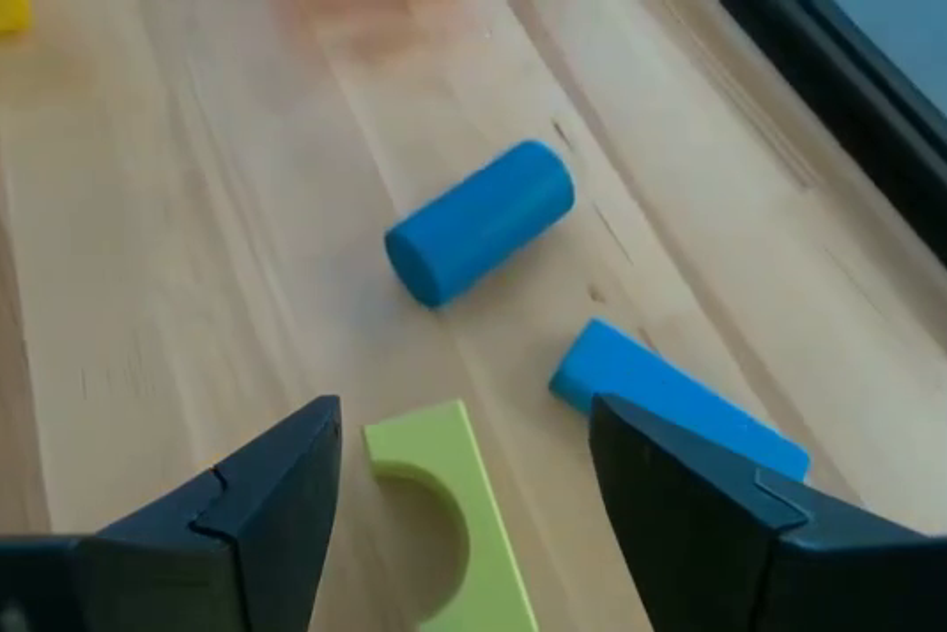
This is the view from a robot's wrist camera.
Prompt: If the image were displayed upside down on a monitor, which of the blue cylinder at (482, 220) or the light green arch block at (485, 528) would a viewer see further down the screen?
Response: the blue cylinder

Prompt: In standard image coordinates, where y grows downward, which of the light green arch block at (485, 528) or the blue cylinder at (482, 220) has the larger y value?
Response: the light green arch block

